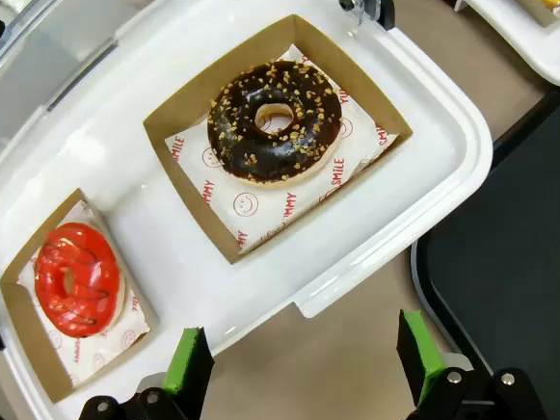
Input: Which is more close to camera, the spot at pixel (102, 218) or the spot at pixel (411, 60)?
Output: Comparing the spot at pixel (102, 218) and the spot at pixel (411, 60), the smaller distance from the camera belongs to the spot at pixel (411, 60).
Input: How far from the camera would you say the spot at pixel (275, 240) is?
Output: The spot at pixel (275, 240) is at a depth of 24.3 centimetres.
Input: Checking: how far is the crumb donut from my camera right now?
Output: The distance between the lens and the crumb donut is 23.6 centimetres.
